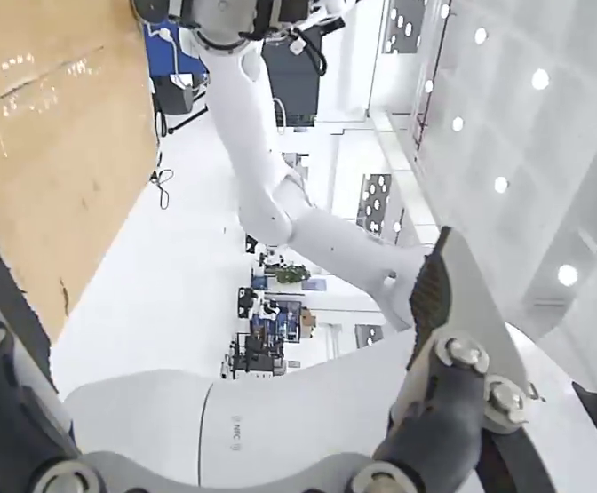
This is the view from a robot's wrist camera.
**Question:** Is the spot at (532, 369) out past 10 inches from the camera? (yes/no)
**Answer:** Yes

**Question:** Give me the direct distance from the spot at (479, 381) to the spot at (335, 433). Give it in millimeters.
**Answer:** Roughly 418 millimeters

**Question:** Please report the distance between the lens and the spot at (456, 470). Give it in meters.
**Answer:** Roughly 0.071 meters

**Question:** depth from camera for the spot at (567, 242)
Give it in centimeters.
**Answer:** Roughly 572.2 centimeters

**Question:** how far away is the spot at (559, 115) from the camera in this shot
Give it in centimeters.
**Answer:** Roughly 553.2 centimeters

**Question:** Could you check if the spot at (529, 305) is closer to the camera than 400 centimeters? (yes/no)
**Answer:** No

